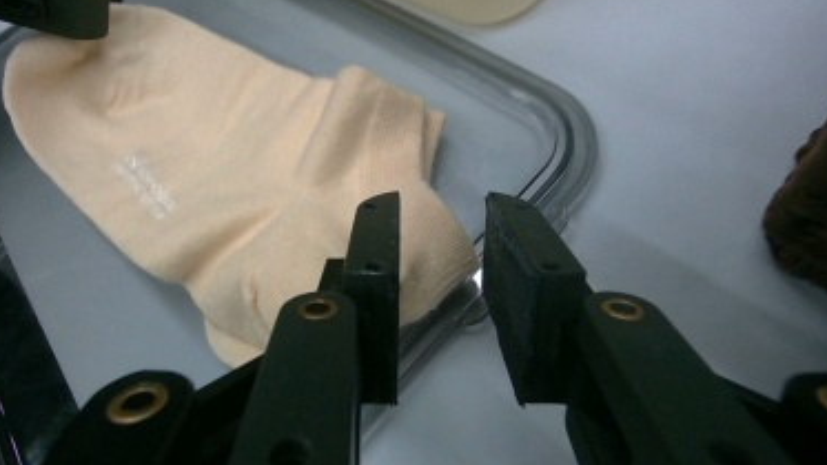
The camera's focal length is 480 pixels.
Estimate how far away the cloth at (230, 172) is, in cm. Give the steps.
True size ≈ 8.4 cm
Opposite edges: (136, 261), (328, 81)
Apparent size = √((328 − 136)² + (261 − 81)²) = 263 px
Distance from the camera = focal length × true size / apparent size = 480 × 8.4 / 263 = 15.3 cm
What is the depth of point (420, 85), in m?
0.175
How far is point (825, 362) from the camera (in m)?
0.105
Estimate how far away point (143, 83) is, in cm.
18.6
